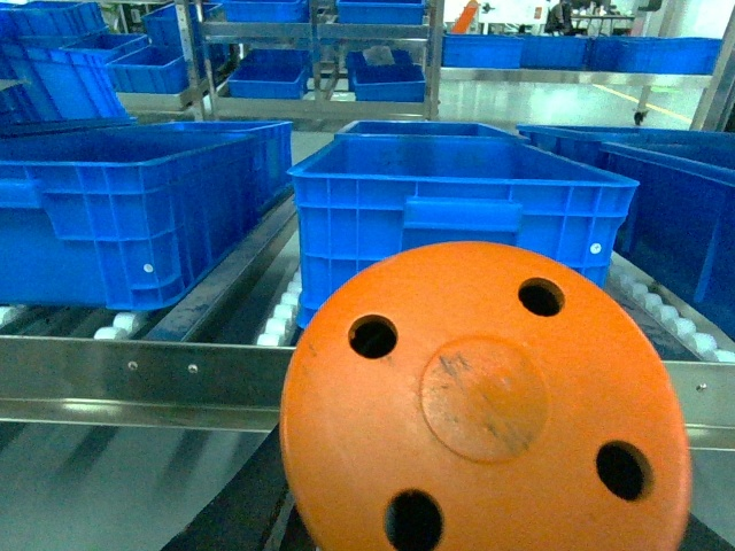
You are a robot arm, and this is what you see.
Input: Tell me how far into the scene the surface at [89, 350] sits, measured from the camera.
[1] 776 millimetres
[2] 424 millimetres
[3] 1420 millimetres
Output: [2] 424 millimetres
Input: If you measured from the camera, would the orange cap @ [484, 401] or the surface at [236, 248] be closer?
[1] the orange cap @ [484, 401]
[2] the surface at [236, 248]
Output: [1] the orange cap @ [484, 401]
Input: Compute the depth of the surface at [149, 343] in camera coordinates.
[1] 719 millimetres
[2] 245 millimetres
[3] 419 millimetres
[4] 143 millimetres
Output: [3] 419 millimetres
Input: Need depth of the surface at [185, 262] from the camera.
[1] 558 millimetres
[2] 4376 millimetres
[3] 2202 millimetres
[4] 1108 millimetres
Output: [1] 558 millimetres
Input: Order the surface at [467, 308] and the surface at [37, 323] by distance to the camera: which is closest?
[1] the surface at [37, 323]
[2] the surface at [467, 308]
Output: [2] the surface at [467, 308]
